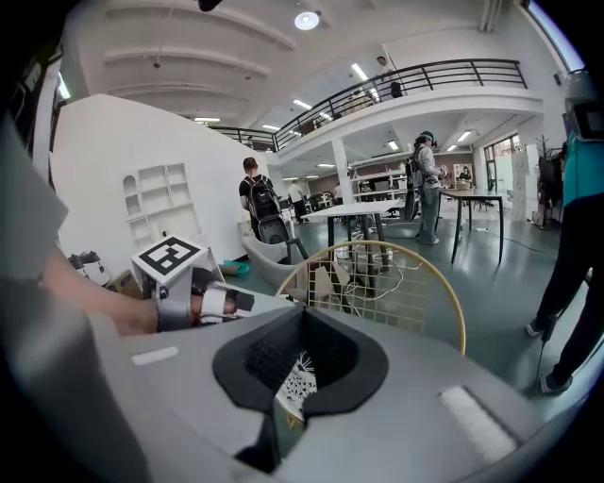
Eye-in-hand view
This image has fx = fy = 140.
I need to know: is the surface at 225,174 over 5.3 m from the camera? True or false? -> false
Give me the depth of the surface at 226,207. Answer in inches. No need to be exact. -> About 88 in.
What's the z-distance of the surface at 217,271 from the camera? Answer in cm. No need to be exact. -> 183 cm from the camera.
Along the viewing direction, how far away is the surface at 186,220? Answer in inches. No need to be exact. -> It's 67 in away.
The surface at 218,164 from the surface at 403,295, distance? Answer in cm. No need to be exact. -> Somewhere around 308 cm.
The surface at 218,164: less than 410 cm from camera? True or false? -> true
